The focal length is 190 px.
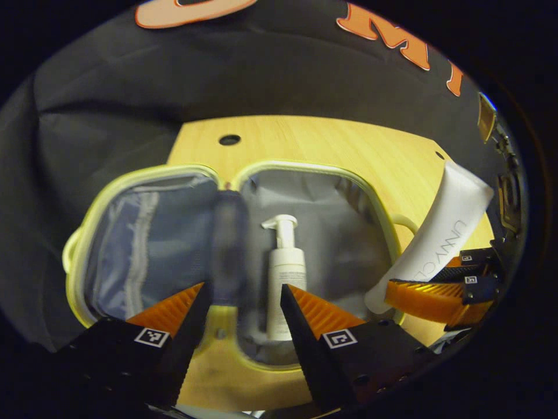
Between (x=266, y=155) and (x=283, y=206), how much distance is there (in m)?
0.17

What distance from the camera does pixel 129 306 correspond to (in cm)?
15.3

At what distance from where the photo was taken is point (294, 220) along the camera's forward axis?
262 millimetres

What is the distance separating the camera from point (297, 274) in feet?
0.67

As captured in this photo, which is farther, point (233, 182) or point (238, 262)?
point (233, 182)

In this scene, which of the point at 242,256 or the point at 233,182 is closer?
the point at 242,256

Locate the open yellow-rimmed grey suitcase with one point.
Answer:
[315,174]

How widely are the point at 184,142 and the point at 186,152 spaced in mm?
53

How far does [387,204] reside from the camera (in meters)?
0.38

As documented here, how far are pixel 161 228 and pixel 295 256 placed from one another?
0.19m

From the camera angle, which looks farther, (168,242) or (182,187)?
(182,187)

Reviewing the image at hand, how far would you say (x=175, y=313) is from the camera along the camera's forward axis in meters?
0.08

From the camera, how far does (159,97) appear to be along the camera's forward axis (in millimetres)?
335

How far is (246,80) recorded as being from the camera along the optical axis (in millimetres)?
369

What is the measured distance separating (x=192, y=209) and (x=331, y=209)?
0.22 m

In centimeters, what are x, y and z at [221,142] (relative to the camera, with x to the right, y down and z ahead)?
(-13.5, -18.8, 41.6)

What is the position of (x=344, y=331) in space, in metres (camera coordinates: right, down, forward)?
(0.037, 0.068, 0.071)

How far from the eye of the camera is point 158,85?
29.6cm
